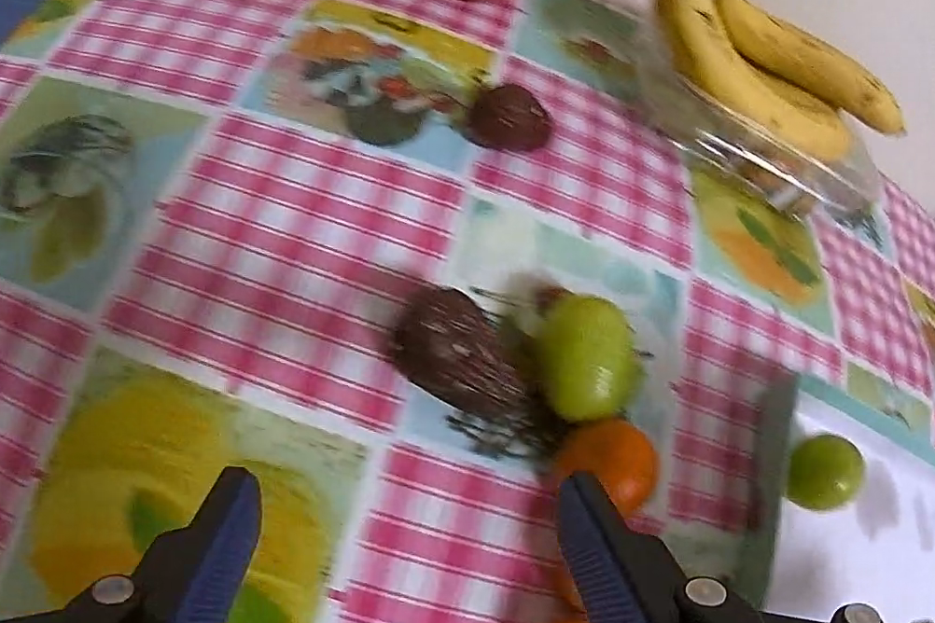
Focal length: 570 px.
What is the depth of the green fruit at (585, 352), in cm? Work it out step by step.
Physical size: about 4.9 cm
Edge pixels: (572, 293), (601, 418)
Apparent size = sqrt((601 - 572)^2 + (418 - 293)^2) = 128 px
Distance = focal length * physical size / apparent size = 570 * 4.9 / 128 = 21.8 cm
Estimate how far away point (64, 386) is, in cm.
18.8
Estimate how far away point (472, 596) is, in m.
0.188
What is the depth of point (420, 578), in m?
0.187
